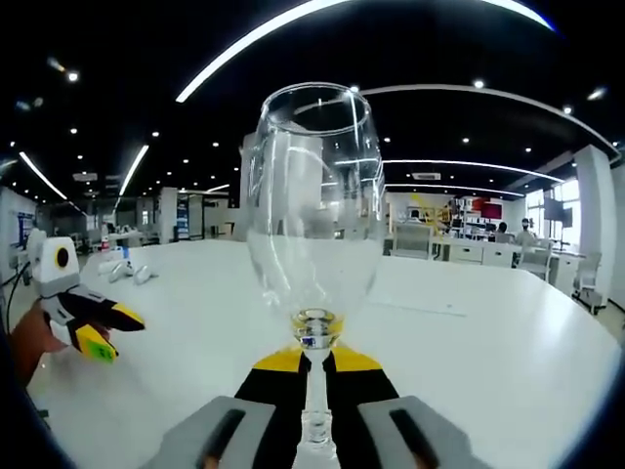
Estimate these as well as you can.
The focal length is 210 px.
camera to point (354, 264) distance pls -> 8.9 centimeters
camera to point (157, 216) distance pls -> 469.1 centimeters
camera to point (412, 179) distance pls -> 465.2 centimeters
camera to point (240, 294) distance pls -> 44.9 centimeters
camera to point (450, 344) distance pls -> 23.3 centimeters
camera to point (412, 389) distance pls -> 16.4 centimeters
